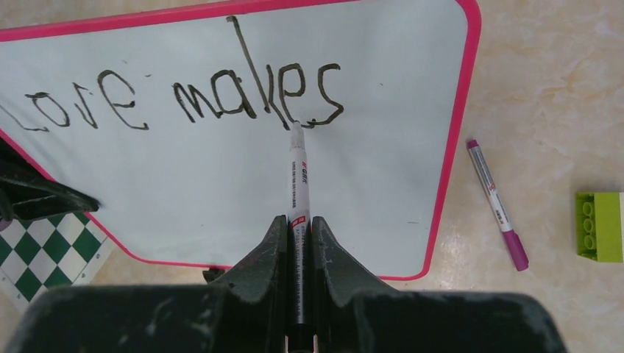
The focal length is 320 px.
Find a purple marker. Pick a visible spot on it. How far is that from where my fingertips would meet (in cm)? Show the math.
Where the fingertips would meet: pixel (303, 222), depth ≈ 14.9 cm
Purple marker: pixel (497, 204), depth ≈ 32.3 cm
Forward = object depth - fingertip depth = 32.3 - 14.9 = 17.4 cm
Right of the fingertips ≈ 19.4 cm
Down from the fingertips ≈ 0.6 cm
Distance = sqrt(forward^2 + right^2 + down^2) = sqrt(17.4^2 + 19.4^2 + 0.6^2) = 26.1 cm
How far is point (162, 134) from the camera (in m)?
0.240
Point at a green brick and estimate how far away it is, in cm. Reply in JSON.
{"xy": [600, 226], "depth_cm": 28.4}
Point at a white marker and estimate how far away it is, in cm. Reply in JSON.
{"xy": [297, 172], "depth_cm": 15.8}
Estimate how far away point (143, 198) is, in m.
0.301
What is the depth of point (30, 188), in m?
0.297
